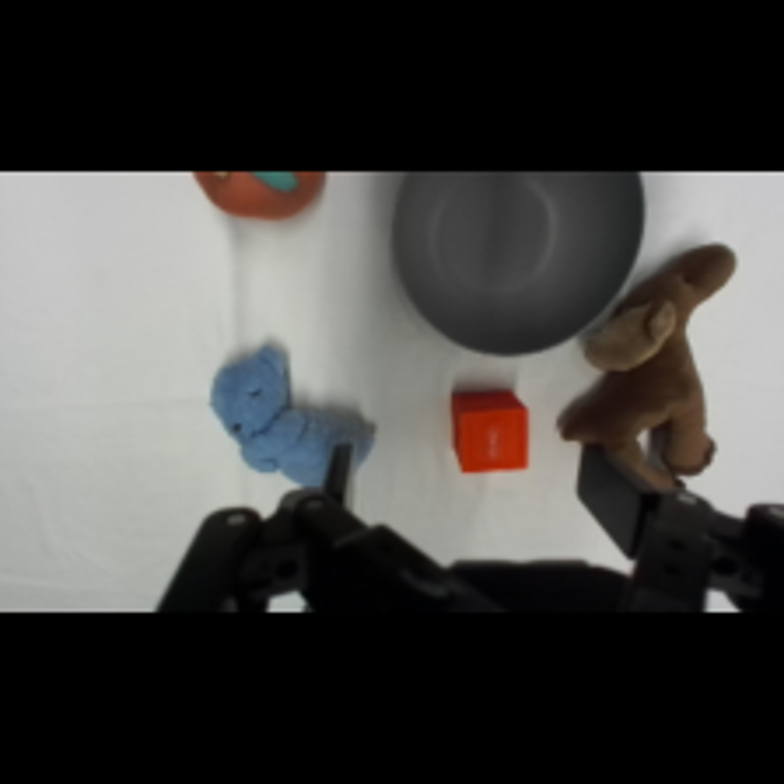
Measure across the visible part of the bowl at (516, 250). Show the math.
Real size ~ 17.1 cm
Edge pixels: (397, 264), (631, 264)
Size in the image = 631 - 397 = 234 px
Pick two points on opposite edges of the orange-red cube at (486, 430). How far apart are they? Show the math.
Real size ~ 6.2 cm
Edge pixels: (453, 430), (526, 430)
Size in the image = 526 - 453 = 73 px
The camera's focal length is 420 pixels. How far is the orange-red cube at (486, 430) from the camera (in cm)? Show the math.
Depth = focal length * real size / size in the image = 420 * 6.2 / 73 = 35.7 cm
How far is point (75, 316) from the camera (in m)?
0.383
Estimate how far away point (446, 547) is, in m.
0.450
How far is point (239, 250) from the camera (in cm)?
36.4
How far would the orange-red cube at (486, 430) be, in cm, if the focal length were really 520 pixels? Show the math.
Depth = focal length * real size / size in the image = 520 * 6.2 / 73 = 44.2 cm
